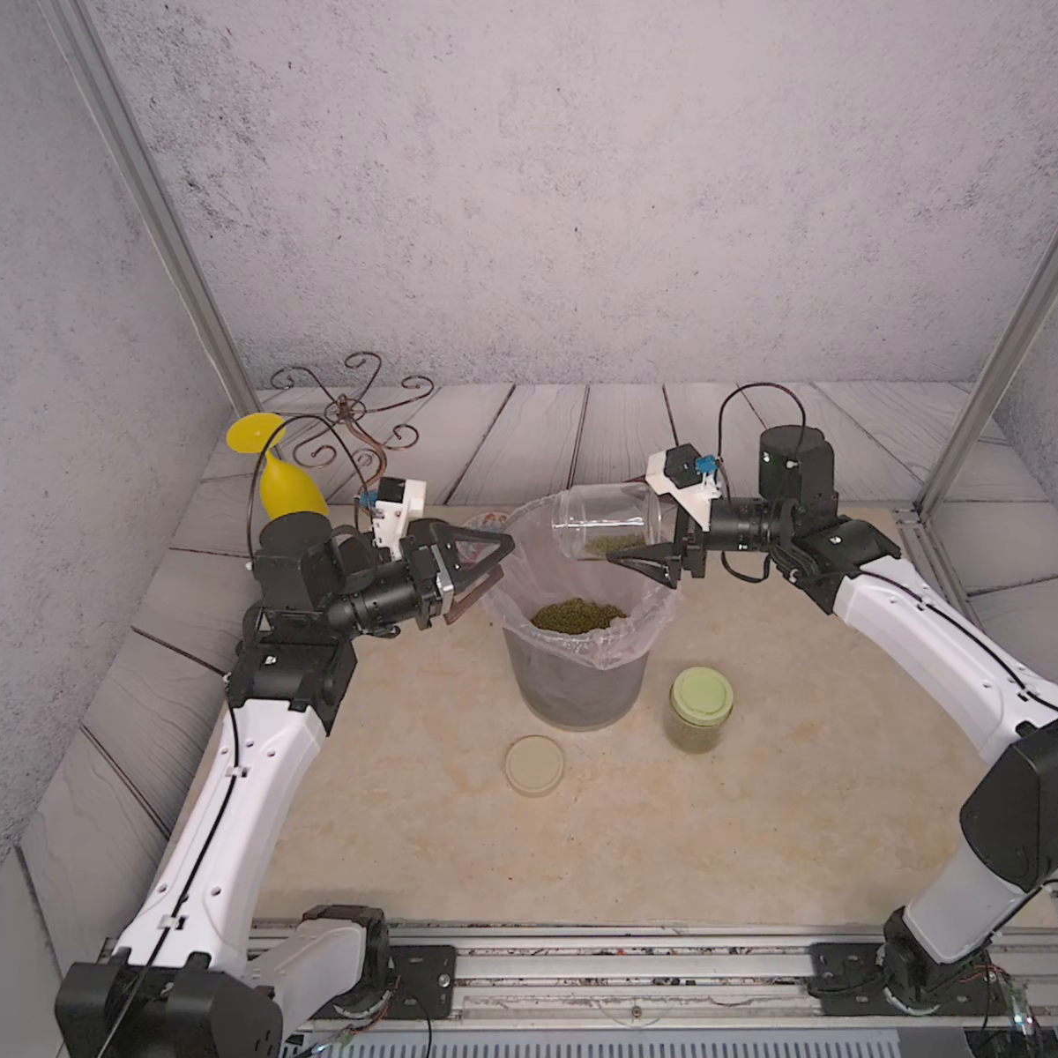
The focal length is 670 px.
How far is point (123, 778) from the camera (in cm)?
79.6
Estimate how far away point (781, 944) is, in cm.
77.6
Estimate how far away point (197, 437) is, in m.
0.963
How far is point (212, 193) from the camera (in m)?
0.859
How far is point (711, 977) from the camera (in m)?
0.755
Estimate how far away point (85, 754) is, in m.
0.736
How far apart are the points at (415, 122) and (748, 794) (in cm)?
95.0
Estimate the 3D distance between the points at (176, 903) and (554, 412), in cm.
87.4
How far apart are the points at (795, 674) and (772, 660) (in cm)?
4.1
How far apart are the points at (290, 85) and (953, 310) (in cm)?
93.3
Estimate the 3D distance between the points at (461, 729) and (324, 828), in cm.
21.2
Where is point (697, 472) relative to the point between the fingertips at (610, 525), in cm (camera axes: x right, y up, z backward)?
7.6, 4.4, 10.4
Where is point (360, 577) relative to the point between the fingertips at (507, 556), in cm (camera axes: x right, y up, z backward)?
-12.7, -1.9, 6.3
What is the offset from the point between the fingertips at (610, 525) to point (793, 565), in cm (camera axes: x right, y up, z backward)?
16.1, -4.2, 11.7
